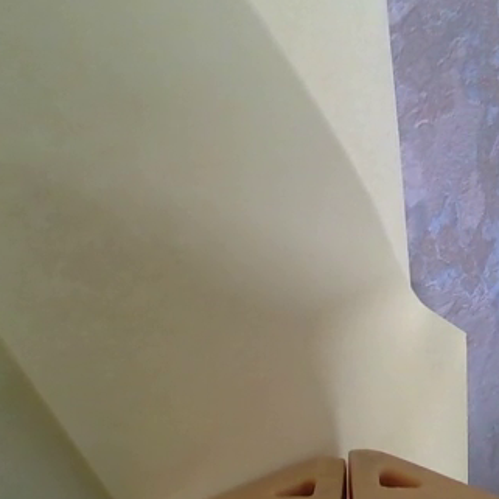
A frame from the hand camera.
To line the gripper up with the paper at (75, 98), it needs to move 2.7 centimeters to the left.
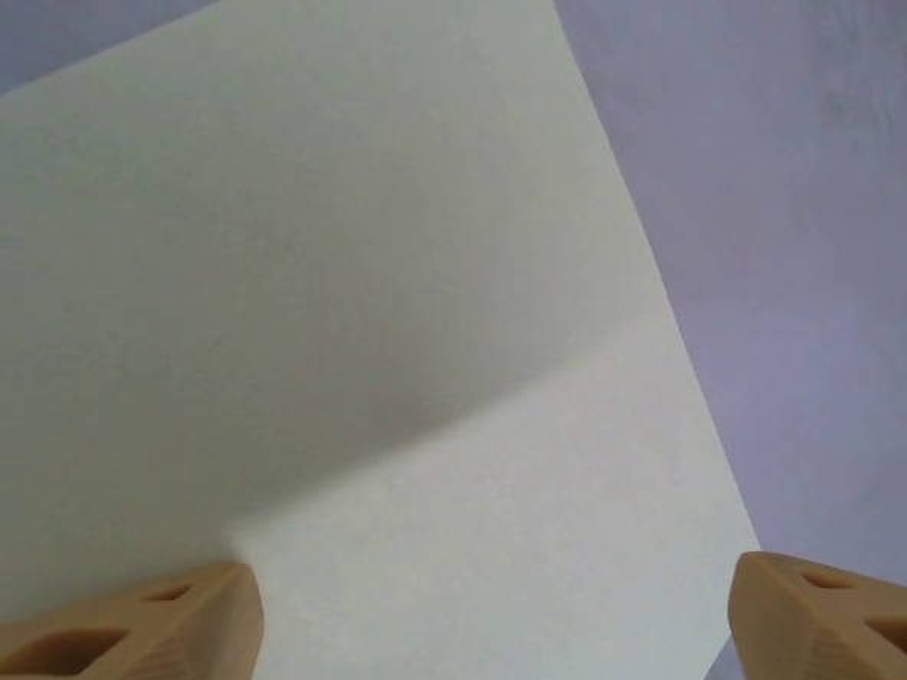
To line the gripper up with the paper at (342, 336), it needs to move 2.5 centimeters to the left.
